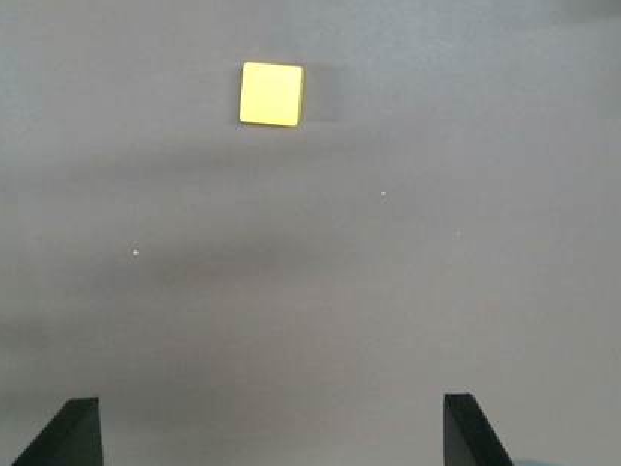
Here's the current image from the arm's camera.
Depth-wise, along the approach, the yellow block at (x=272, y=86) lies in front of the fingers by 34.1 cm.
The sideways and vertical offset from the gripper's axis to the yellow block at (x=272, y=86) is 1.9 cm left and 11.1 cm up.
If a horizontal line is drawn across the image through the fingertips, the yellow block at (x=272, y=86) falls above it.
